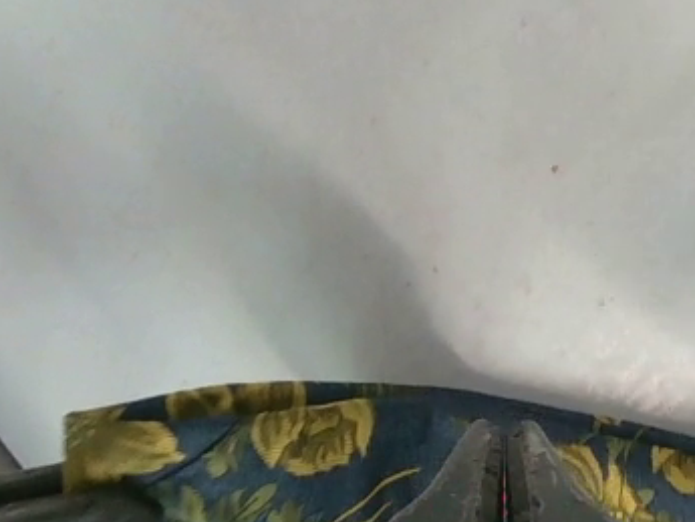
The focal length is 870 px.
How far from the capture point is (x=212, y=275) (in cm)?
23.7

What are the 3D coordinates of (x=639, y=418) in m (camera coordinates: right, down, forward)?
(0.060, 0.032, 0.170)

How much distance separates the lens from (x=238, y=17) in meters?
0.213

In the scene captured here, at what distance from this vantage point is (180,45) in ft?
0.742

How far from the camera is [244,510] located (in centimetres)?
17.8

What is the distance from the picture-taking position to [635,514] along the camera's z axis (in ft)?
0.544

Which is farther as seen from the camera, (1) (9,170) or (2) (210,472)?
(1) (9,170)

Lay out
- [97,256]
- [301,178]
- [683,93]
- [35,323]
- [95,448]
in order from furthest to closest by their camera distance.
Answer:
[35,323] → [97,256] → [301,178] → [95,448] → [683,93]

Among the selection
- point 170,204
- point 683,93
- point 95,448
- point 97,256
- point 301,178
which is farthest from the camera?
point 97,256

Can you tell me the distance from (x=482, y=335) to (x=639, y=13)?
0.074 meters

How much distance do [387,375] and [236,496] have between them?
4.8cm

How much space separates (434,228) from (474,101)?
29 millimetres

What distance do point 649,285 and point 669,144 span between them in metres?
0.027

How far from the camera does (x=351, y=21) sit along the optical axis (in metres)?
0.193

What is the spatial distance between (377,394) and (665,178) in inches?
3.05

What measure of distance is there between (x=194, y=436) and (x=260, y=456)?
14 mm

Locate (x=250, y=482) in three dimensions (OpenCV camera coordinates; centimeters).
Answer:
(-1.9, 4.5, 17.9)

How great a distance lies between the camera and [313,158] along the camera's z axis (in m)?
0.208

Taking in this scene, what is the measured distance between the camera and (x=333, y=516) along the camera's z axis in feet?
0.601

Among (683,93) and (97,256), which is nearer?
(683,93)

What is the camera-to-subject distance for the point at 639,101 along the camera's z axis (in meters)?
0.157

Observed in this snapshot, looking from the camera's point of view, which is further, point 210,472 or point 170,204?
point 170,204

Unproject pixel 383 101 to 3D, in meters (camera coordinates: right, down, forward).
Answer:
(0.009, -0.034, 0.193)
